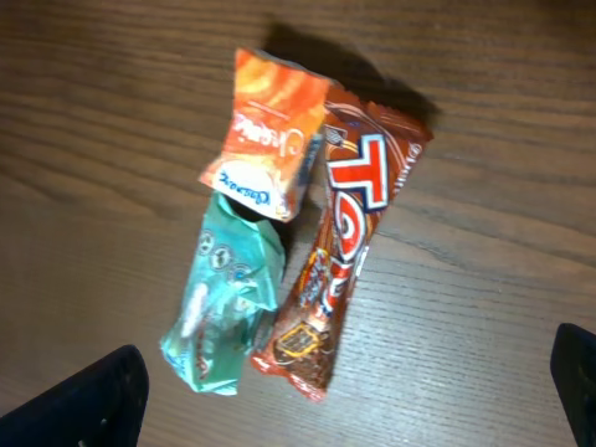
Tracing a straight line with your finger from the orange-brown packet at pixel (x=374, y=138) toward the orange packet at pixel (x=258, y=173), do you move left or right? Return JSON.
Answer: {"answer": "left"}
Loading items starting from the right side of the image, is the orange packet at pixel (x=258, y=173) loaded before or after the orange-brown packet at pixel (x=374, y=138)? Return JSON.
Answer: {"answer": "after"}
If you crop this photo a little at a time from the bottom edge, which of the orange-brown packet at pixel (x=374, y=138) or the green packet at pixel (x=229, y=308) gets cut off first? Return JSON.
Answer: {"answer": "the green packet"}
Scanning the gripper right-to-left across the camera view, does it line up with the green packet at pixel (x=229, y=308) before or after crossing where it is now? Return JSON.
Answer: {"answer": "after"}
